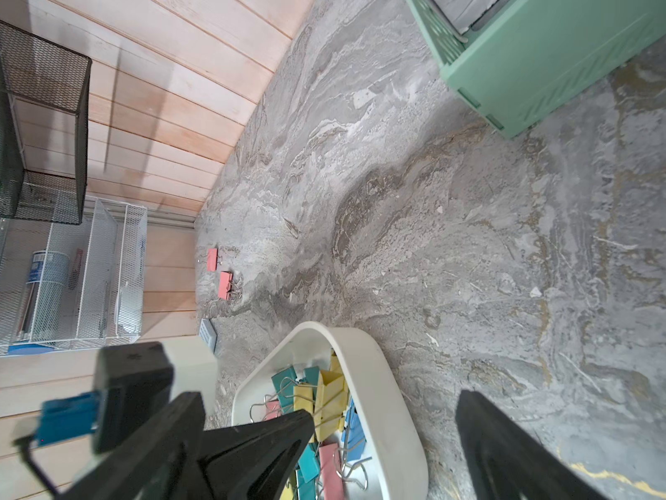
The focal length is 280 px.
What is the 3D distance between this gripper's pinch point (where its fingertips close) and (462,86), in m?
0.154

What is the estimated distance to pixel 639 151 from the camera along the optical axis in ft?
0.487

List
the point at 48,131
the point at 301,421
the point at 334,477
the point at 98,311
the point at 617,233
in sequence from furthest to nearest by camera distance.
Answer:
1. the point at 98,311
2. the point at 48,131
3. the point at 334,477
4. the point at 301,421
5. the point at 617,233

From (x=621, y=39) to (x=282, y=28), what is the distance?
0.488 metres

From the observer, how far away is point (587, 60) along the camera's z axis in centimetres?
14.7

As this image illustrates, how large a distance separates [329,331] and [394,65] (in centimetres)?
25.5

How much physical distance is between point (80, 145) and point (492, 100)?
0.634 meters

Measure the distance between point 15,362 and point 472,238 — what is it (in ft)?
2.984

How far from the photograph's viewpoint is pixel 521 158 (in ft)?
0.625

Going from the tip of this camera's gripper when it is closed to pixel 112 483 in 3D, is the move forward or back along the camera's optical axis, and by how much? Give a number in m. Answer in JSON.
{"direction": "back", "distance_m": 0.036}

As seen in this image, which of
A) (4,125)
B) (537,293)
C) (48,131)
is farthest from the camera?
(48,131)

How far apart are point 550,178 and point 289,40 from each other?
1.633 ft

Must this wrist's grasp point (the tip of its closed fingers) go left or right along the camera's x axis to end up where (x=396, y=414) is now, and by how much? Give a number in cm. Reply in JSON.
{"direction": "right", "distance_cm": 4.9}

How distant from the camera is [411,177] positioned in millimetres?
259

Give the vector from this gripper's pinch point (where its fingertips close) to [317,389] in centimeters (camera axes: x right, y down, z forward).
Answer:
(-1.8, 9.3, 21.2)

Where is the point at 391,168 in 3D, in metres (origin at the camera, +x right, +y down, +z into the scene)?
(0.058, -0.076, 0.278)

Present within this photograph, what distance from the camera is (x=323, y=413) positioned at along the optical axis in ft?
0.962

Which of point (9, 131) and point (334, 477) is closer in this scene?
point (334, 477)

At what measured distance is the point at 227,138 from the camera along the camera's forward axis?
678mm

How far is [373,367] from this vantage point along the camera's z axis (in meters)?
0.234

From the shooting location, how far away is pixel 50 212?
2.035 ft

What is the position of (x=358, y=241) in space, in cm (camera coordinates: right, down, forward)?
(2.7, -0.9, 30.7)

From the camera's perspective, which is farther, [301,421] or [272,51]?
[272,51]

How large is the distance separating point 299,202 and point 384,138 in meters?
0.163

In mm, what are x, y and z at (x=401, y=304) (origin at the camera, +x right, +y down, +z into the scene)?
(62, 47, 257)

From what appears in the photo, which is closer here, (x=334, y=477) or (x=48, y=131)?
(x=334, y=477)

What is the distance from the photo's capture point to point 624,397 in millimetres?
147
